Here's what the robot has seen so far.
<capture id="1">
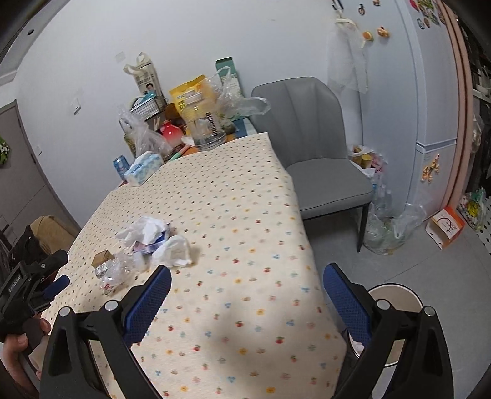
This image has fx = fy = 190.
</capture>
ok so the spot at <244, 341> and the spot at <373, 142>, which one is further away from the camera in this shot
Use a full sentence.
Between the spot at <244, 341> and the spot at <373, 142>, the more distant from the lens is the spot at <373, 142>.
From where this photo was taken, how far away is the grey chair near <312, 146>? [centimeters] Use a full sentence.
Along the camera's viewing axis, the grey chair near <312, 146> is 99.1 centimeters out.
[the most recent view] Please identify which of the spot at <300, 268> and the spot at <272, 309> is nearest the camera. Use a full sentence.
Looking at the spot at <300, 268> and the spot at <272, 309>, what sits nearer the lens is the spot at <272, 309>.
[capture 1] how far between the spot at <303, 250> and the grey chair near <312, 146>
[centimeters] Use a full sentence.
The segment joining the spot at <303, 250> and the grey chair near <312, 146> has a length of 88.7 centimeters.
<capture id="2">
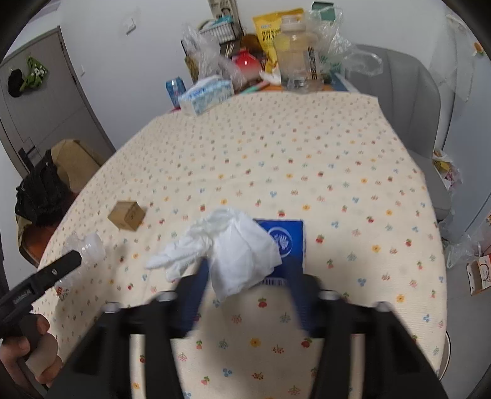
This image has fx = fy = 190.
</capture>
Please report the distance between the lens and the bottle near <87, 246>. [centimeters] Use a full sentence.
Looking through the camera, the bottle near <87, 246> is about 14.7 centimeters away.
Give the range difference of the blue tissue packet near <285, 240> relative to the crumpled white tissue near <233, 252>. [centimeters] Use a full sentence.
Taking the crumpled white tissue near <233, 252> as the reference, the blue tissue packet near <285, 240> is farther away by 2.1 centimeters.
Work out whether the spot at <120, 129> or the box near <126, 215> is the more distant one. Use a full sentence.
Of the spot at <120, 129> and the box near <126, 215>, the more distant from the viewpoint is the spot at <120, 129>.
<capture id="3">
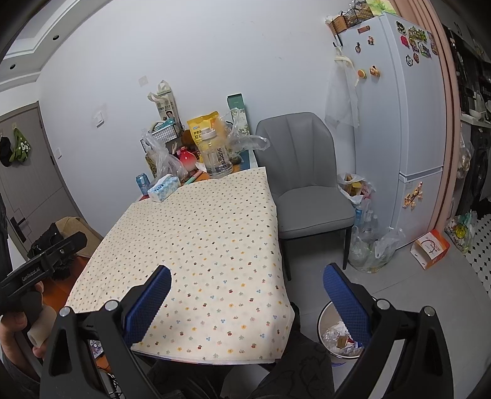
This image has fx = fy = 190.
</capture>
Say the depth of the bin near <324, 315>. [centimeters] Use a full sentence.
Along the camera's viewing axis, the bin near <324, 315> is 53.3 centimeters out.
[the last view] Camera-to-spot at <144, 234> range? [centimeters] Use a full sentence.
The range from the camera to the spot at <144, 234> is 60.0 centimeters.
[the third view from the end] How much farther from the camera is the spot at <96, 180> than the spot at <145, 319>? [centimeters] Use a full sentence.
The extra depth of the spot at <96, 180> over the spot at <145, 319> is 111.6 centimeters.
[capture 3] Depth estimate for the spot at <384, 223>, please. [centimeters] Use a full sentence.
The camera's distance to the spot at <384, 223> comes out to 101.6 centimeters.
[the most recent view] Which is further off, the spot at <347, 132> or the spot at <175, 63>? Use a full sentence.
Between the spot at <347, 132> and the spot at <175, 63>, the one lying at greater depth is the spot at <347, 132>.
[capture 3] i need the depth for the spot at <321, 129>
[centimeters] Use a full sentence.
The spot at <321, 129> is at a depth of 103.4 centimeters.
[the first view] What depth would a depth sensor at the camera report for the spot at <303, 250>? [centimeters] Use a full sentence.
The range from the camera to the spot at <303, 250> is 23.6 centimeters.
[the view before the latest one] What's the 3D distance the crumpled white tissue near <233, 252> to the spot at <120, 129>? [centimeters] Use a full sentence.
The crumpled white tissue near <233, 252> and the spot at <120, 129> are 174.1 centimeters apart.
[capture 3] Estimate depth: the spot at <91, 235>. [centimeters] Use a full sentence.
The distance from the camera to the spot at <91, 235> is 70.4 centimeters.
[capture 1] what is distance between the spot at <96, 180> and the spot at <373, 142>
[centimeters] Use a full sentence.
A string stretched from the spot at <96, 180> to the spot at <373, 142> would measure 201.8 centimeters.
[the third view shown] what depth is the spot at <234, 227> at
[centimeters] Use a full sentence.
Measured from the camera, the spot at <234, 227> is 50.9 centimeters away.
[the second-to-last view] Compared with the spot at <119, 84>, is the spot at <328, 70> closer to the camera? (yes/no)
Yes
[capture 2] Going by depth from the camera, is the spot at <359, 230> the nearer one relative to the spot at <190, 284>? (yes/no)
No
